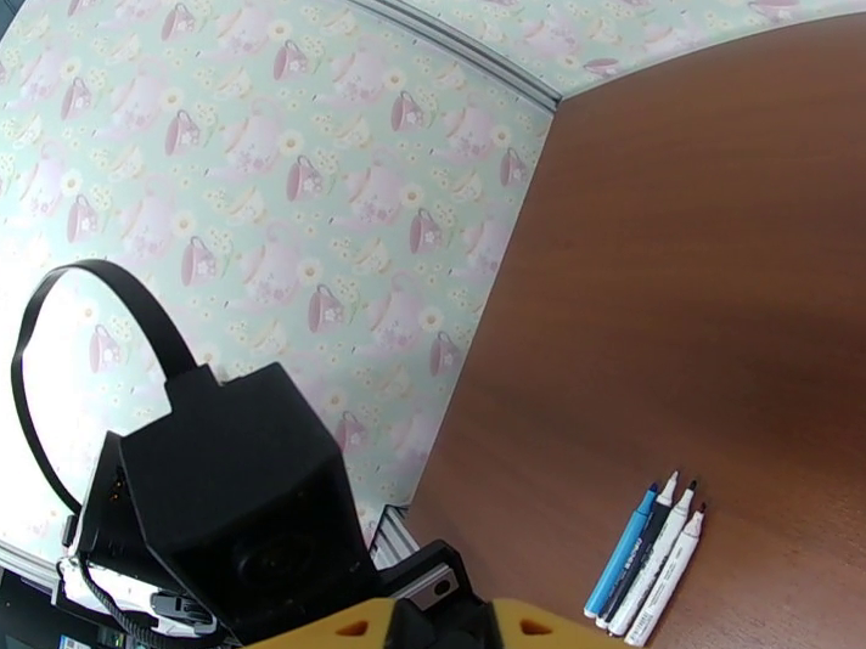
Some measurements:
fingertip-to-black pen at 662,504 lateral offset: Right: 15.4 cm
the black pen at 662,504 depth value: 35.5 cm
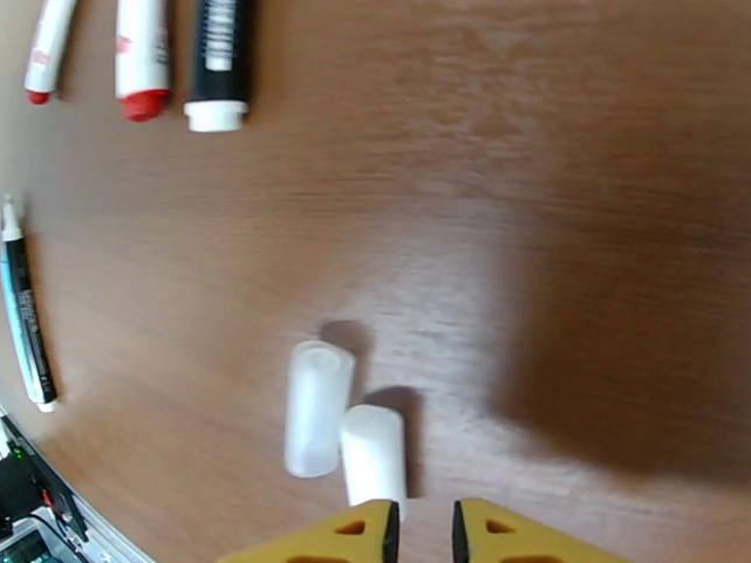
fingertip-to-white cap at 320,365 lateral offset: Left: 3.1 cm
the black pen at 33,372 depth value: 22.0 cm
